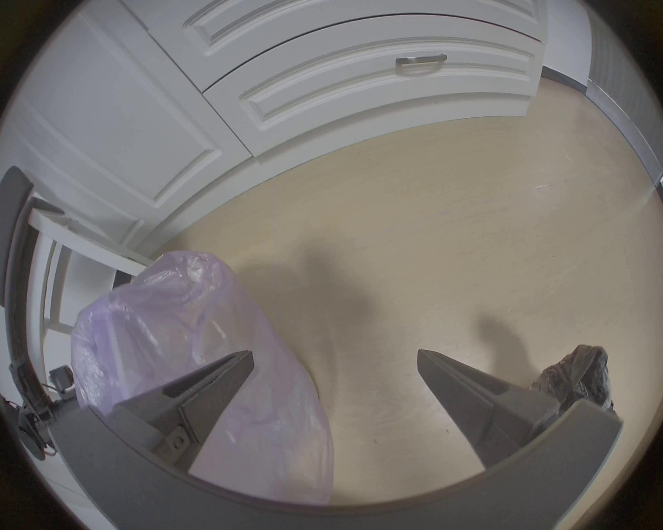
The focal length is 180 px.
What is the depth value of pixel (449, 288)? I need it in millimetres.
225
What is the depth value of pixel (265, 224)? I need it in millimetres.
382
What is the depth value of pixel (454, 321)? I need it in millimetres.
209
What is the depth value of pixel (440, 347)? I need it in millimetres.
204
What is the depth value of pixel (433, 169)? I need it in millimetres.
295
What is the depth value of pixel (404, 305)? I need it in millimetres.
239
